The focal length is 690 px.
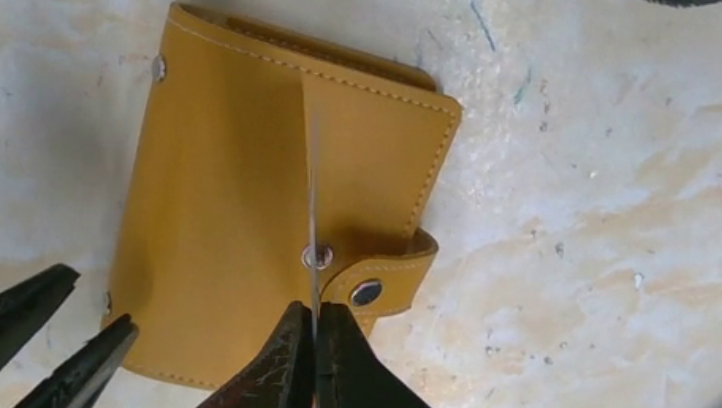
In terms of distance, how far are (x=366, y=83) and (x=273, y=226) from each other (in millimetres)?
45

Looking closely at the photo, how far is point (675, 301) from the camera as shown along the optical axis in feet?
0.741

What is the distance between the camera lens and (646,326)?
230 millimetres

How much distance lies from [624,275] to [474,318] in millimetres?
50

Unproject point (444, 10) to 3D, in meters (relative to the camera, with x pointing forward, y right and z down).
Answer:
(0.180, 0.021, -0.050)

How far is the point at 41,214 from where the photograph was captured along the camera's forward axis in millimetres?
193

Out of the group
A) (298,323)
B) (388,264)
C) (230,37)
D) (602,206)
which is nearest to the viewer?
(298,323)

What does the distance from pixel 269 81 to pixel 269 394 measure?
94mm

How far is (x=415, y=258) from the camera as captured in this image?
0.625 ft

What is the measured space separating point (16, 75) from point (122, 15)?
0.108 ft

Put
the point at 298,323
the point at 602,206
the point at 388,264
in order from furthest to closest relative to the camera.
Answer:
the point at 602,206 > the point at 388,264 > the point at 298,323

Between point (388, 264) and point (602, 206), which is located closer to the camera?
point (388, 264)

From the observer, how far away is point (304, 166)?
0.176 m

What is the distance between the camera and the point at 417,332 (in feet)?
0.729

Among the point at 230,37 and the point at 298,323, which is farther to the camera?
the point at 230,37

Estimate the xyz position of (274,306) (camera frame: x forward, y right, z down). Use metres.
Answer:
(0.191, -0.024, 0.029)

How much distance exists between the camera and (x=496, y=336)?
0.225 meters

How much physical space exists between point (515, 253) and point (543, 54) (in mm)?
61

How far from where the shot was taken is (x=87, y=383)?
152 millimetres

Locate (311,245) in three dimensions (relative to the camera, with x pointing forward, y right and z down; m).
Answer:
(0.185, -0.014, 0.011)

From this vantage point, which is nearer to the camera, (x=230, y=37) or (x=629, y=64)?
(x=230, y=37)

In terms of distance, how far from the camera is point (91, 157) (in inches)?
7.38

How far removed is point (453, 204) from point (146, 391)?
0.387 feet
